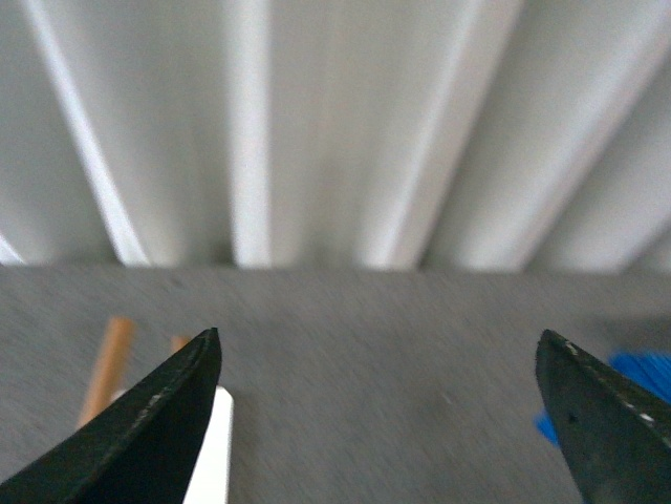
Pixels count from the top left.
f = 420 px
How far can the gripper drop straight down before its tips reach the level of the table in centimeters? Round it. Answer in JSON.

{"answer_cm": 31}

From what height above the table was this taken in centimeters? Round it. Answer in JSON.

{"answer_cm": 40}

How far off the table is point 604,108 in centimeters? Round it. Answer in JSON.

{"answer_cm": 26}

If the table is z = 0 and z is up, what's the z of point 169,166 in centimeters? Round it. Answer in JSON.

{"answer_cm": 14}

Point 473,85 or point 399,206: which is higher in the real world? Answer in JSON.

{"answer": "point 473,85"}

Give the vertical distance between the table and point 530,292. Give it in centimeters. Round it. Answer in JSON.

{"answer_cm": 0}

